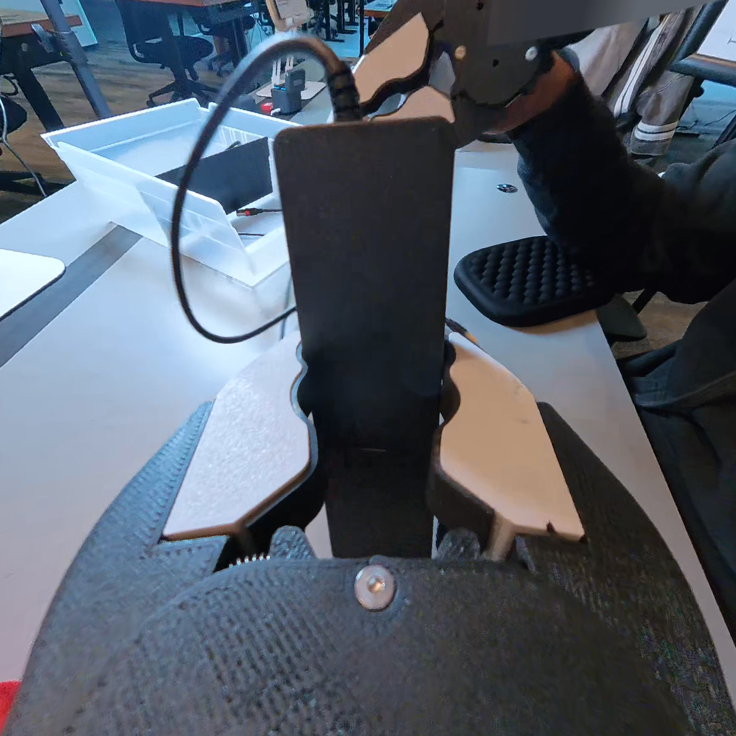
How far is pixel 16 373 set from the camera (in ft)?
0.985

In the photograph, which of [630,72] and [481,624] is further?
[630,72]

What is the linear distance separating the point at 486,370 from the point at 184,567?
8.8cm

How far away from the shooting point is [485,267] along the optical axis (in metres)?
0.383

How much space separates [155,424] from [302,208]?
256mm

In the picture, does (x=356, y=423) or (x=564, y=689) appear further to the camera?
(x=356, y=423)

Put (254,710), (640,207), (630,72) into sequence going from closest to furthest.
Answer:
(254,710) → (640,207) → (630,72)

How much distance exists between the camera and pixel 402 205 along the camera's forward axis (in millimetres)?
83

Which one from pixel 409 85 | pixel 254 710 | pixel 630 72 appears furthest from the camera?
pixel 630 72

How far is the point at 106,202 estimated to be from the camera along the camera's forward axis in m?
0.425

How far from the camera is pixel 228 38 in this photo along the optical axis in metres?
3.046

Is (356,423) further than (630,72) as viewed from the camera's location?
No

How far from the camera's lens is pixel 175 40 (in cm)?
257.9

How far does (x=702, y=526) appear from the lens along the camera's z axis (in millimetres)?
225

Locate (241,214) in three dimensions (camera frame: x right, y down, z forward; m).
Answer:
(-0.176, -0.218, 0.468)

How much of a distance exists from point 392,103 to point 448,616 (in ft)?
1.113

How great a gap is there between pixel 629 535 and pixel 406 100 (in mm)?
264

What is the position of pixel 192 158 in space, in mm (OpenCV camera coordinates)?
(-85, -103, 162)

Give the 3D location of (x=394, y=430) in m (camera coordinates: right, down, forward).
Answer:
(0.010, 0.021, 0.116)

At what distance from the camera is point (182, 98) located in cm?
286.4

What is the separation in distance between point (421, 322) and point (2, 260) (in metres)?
0.540

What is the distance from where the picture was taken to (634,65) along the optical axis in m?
0.679

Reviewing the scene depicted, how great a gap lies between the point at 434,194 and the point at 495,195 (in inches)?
22.03
